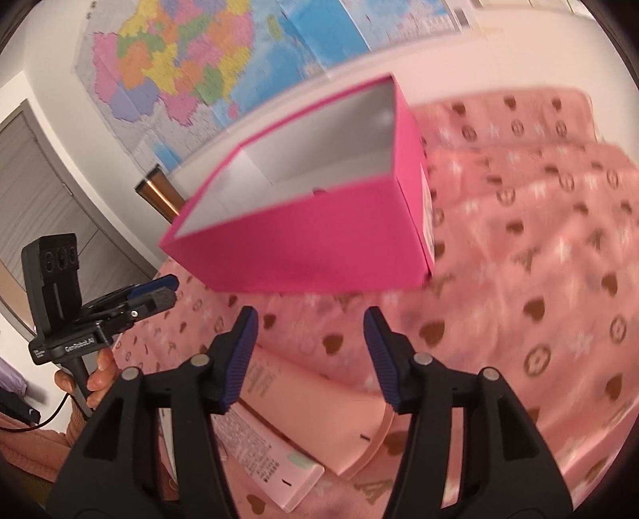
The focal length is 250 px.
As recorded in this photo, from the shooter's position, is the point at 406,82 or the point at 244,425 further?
the point at 406,82

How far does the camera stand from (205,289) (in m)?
0.346

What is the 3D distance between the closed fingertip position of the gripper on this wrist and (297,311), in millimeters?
101

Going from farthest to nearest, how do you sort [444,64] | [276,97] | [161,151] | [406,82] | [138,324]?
[161,151]
[138,324]
[276,97]
[406,82]
[444,64]

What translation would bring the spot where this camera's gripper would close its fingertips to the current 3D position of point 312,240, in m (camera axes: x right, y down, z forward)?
(0.001, -0.043, 0.036)

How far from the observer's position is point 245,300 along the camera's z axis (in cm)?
28.1

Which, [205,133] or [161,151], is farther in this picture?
[161,151]

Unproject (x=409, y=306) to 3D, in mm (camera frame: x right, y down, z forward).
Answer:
(75, 42, 170)

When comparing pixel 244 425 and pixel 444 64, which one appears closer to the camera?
pixel 244 425

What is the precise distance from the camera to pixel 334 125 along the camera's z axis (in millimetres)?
327

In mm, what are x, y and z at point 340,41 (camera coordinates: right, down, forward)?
(42, -288, 246)

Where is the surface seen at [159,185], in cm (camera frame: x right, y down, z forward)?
(-35.1, -15.2, 48.4)

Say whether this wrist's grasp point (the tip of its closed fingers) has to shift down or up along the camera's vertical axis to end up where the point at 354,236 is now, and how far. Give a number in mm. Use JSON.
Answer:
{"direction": "up", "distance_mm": 45}

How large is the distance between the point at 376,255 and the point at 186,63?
19.38 inches

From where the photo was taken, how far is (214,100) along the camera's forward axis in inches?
15.30

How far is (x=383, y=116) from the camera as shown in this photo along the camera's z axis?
292 mm

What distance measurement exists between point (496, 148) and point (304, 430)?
35.3 cm

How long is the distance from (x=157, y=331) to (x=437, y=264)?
413 mm

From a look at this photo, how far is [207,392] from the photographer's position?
6.4cm

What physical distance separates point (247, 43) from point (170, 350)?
1.584 feet

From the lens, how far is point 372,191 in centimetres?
11.8

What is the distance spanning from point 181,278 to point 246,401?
0.336 m

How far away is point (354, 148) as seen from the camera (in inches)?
13.73

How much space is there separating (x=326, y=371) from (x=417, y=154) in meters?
0.198

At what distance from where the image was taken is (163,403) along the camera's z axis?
0.197 ft

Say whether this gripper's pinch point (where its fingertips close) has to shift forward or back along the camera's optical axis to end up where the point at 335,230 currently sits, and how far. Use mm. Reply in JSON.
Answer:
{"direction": "forward", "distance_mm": 21}

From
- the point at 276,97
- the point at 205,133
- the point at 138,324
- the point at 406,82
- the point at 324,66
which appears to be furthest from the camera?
the point at 205,133
